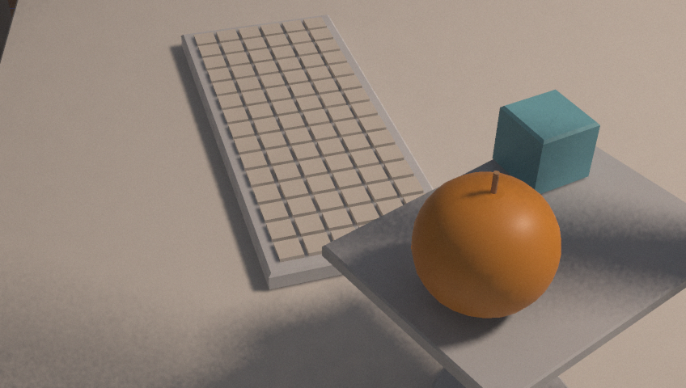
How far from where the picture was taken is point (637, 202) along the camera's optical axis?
0.48 meters

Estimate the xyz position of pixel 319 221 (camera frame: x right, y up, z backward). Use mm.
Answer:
(-15, -18, -636)

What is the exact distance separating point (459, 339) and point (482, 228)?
55 mm

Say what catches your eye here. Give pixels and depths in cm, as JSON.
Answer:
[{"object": "keyboard", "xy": [300, 140], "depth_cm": 70.3}]

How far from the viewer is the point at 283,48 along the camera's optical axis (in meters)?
0.80

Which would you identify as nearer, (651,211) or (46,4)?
(651,211)

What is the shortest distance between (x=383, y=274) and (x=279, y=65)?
375 millimetres

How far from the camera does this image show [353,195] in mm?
657

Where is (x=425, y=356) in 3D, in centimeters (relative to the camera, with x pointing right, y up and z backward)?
(4.8, -9.5, -57.2)

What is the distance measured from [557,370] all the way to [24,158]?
1.490 ft

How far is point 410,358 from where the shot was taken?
570 mm

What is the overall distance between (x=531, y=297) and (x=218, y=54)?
0.46m

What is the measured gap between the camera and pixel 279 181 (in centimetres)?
66.9

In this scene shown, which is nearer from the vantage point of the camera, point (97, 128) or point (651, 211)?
point (651, 211)

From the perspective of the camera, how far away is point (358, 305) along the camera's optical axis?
0.60 metres

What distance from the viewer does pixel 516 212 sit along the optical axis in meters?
0.39

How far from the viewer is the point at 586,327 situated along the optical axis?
417 millimetres
